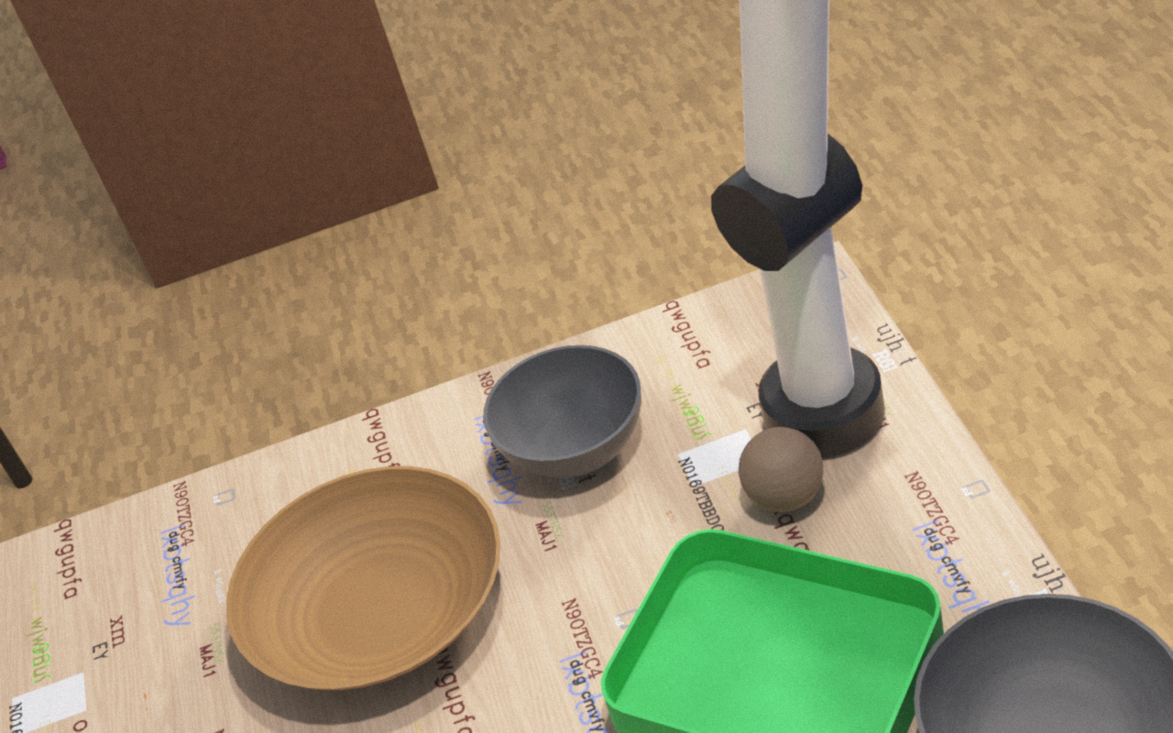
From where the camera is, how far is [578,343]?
4.407ft

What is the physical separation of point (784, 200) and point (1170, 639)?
115.7 centimetres

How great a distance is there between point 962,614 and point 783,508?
0.14 metres

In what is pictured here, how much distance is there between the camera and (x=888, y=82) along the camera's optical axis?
2881mm

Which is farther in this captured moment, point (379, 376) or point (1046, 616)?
point (379, 376)

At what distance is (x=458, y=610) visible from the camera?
1.16m

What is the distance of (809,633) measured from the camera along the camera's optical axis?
3.586 feet

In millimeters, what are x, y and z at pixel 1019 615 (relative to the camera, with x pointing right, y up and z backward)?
(259, -149, -1040)

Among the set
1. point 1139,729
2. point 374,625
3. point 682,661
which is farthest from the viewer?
point 374,625

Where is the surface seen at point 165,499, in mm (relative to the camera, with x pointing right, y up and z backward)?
(-319, -101, -1315)

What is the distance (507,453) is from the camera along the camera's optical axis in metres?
1.21

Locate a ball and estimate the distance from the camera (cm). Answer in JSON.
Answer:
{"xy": [781, 469], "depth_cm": 113.6}

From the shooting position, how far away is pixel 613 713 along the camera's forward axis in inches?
41.54

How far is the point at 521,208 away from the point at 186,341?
0.58 m

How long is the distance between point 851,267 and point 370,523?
418 millimetres

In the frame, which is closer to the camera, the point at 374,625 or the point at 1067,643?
the point at 1067,643

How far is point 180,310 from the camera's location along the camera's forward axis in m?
2.85

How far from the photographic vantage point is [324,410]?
2.59m
